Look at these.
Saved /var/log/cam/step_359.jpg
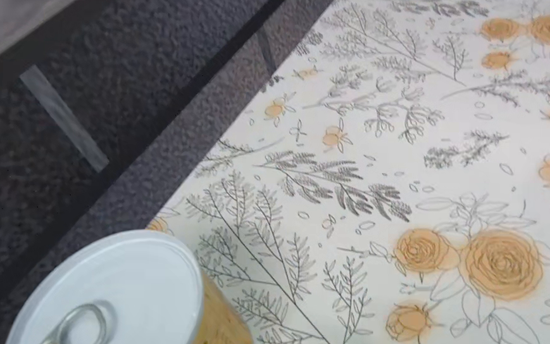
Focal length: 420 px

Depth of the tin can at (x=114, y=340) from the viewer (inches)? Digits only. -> 6.4
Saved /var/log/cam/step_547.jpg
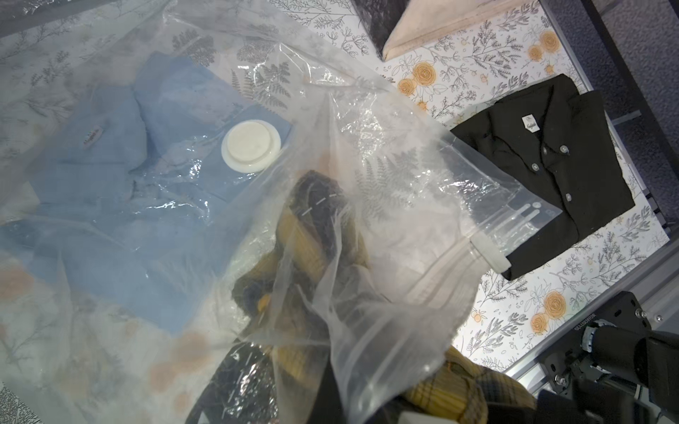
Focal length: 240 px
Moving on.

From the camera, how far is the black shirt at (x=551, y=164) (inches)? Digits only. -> 15.3
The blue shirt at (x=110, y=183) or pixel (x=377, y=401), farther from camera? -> blue shirt at (x=110, y=183)
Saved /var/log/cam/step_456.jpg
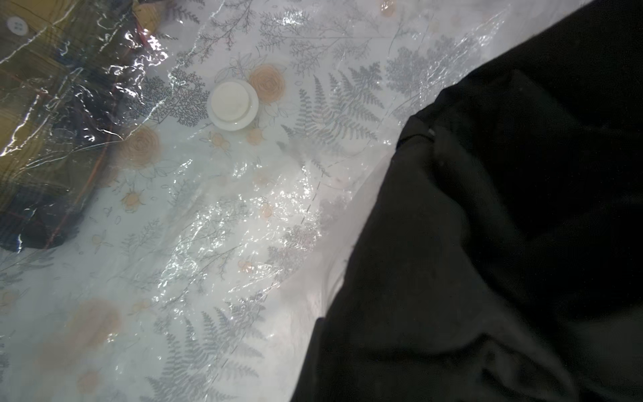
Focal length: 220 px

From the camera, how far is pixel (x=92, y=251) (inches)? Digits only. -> 8.9
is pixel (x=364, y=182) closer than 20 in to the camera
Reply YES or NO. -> YES.
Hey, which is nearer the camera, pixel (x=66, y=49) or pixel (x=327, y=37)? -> pixel (x=66, y=49)
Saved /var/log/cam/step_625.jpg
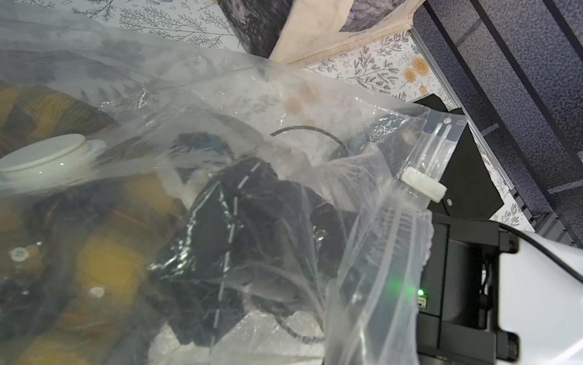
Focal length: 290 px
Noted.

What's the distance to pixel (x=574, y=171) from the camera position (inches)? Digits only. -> 18.5
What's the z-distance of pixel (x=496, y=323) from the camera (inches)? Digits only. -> 4.7
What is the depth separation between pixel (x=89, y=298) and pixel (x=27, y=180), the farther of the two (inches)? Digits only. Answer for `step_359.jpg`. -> 3.8
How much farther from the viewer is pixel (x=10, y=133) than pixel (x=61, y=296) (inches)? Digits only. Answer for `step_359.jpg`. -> 3.2
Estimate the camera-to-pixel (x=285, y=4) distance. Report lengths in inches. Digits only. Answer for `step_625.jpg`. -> 15.3
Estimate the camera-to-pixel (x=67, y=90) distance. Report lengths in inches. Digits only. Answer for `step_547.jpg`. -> 12.3
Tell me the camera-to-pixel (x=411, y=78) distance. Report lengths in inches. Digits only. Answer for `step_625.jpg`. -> 21.3
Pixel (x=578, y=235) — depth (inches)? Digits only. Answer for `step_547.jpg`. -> 14.6
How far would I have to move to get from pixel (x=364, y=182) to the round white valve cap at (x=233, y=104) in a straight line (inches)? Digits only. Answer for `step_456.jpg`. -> 6.6
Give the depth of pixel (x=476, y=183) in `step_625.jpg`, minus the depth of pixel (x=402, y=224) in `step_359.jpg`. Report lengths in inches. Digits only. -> 9.9
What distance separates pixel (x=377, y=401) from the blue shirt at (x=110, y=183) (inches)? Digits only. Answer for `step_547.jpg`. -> 15.3
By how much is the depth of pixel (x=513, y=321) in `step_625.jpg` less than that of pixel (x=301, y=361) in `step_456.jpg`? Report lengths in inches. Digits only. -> 5.6
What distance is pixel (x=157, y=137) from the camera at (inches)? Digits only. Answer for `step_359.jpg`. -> 13.3
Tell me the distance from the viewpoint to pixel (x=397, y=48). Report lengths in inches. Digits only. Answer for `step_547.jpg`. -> 14.5
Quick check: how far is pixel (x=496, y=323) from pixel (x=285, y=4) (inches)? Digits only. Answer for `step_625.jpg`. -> 15.8
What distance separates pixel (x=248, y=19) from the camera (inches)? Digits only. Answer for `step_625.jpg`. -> 17.3
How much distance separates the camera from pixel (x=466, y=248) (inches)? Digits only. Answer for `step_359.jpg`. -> 8.1
